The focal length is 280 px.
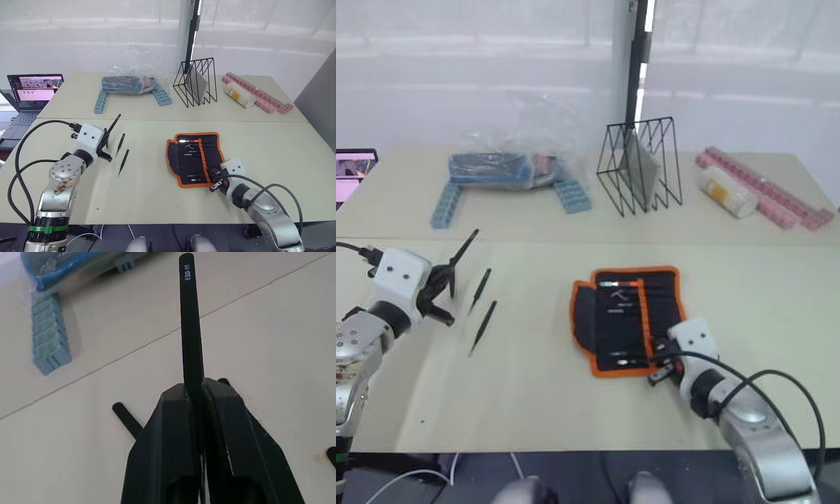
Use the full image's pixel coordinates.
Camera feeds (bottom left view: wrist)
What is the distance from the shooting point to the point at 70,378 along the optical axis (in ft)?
0.837

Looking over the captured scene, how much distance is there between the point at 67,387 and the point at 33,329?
0.366 feet

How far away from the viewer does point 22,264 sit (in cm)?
32.0

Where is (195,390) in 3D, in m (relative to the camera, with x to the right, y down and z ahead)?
(0.009, 0.004, 0.091)

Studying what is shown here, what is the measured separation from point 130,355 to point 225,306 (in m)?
0.094

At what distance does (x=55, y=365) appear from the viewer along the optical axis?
0.264 meters

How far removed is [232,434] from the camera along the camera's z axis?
66 mm

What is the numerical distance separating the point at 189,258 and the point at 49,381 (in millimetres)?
198

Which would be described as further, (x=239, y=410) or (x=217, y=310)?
(x=217, y=310)

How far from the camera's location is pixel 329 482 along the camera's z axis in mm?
132

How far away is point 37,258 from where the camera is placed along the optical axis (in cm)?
30.9

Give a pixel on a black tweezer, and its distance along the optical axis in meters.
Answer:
[188, 313], 0.103 meters

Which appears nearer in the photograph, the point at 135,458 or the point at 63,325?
the point at 135,458

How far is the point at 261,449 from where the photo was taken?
0.064 m

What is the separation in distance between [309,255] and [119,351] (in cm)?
19.7

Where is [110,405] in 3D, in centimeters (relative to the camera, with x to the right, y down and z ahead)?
(-4.4, 2.1, 21.3)

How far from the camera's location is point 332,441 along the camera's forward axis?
0.143 metres

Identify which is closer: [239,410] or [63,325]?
[239,410]
